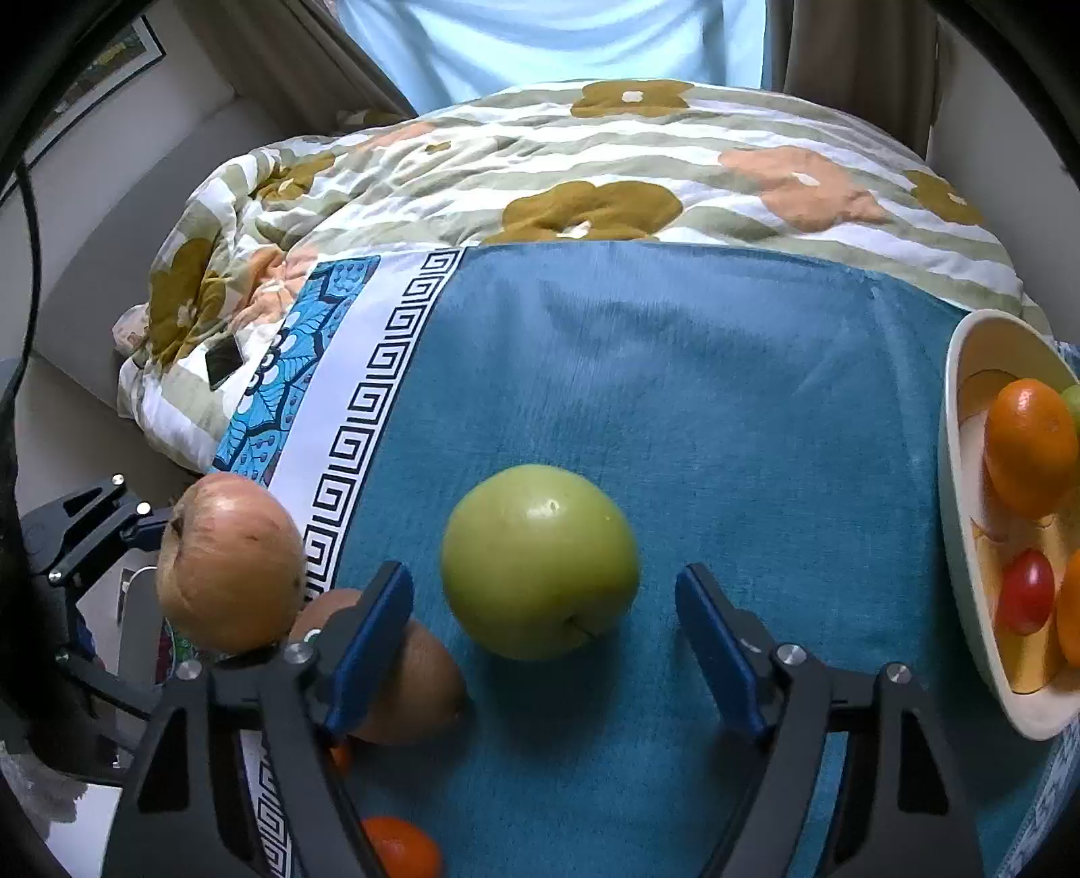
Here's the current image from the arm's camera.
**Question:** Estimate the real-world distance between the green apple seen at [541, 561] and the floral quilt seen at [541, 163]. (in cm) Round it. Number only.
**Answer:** 74

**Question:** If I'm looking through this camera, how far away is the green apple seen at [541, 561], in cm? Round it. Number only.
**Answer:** 9

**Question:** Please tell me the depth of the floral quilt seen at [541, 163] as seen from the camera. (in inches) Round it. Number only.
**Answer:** 23

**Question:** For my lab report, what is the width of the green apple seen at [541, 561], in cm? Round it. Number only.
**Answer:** 5

